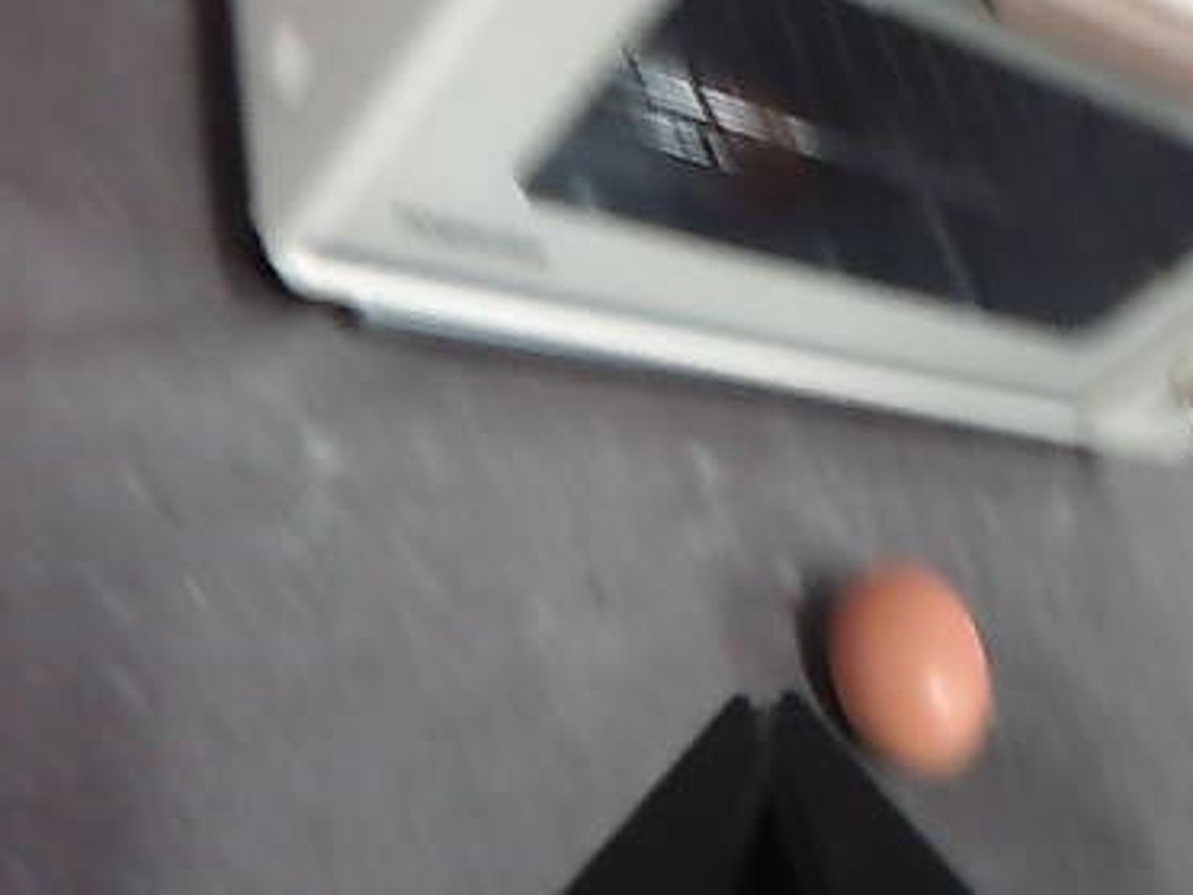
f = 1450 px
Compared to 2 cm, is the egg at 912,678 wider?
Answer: Yes
